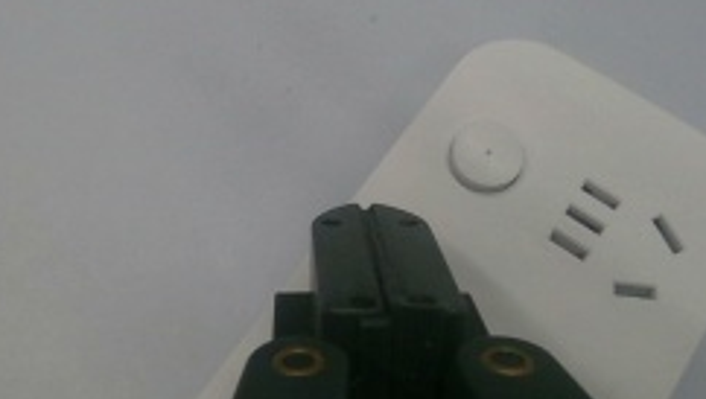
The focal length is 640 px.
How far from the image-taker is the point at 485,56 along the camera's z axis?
13.7 cm

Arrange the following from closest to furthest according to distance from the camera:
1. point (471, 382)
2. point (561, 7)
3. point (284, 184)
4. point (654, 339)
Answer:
point (471, 382) < point (654, 339) < point (284, 184) < point (561, 7)

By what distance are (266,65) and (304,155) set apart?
2.9cm

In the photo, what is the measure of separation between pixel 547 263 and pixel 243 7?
4.27 inches

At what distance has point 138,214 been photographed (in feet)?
0.498

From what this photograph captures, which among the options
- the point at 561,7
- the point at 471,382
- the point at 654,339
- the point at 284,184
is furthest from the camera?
the point at 561,7

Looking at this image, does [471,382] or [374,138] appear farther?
[374,138]

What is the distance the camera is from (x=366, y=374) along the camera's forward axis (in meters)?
0.074

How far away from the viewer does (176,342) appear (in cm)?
14.1

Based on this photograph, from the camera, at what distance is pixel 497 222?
12.3 centimetres

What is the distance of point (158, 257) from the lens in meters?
0.148

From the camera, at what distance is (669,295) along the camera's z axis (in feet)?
0.394

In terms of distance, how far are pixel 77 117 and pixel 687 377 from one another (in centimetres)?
16.0

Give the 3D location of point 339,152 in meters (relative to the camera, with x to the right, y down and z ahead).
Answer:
(-0.004, -0.012, 0.162)

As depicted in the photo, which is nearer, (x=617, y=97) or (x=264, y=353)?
(x=264, y=353)

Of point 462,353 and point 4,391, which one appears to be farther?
point 4,391

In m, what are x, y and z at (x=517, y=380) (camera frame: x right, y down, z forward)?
(0.017, 0.019, 0.067)

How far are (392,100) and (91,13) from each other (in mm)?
87

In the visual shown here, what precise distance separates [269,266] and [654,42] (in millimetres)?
121

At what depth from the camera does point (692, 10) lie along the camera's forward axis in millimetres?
185

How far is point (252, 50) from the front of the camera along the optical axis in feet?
0.561

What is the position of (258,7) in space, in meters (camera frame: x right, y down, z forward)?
(-0.027, -0.054, 0.176)

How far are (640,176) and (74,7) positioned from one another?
0.149 meters
